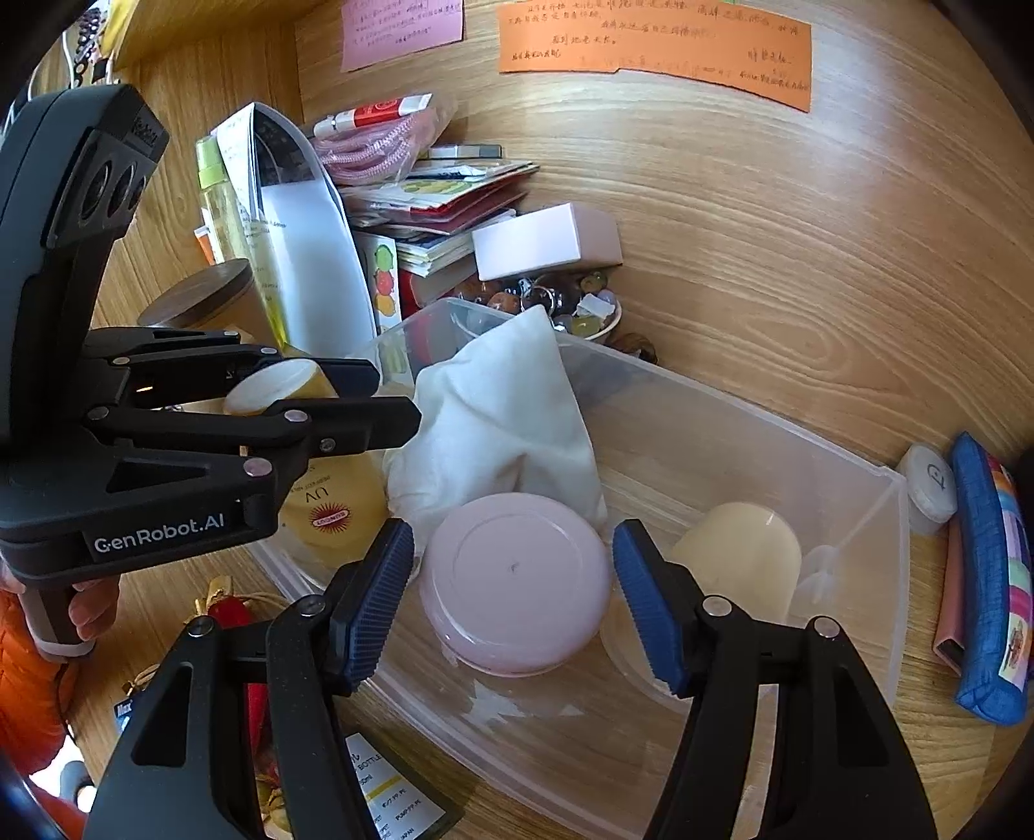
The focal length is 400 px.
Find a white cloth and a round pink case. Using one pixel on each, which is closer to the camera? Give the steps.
White cloth: pixel (504, 427), depth ≈ 16.2 cm
Round pink case: pixel (515, 576), depth ≈ 11.4 cm
Compare the depths: 11.4 < 16.2
Answer: round pink case
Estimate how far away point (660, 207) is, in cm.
21.8
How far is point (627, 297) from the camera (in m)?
0.272
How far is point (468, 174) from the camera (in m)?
0.206
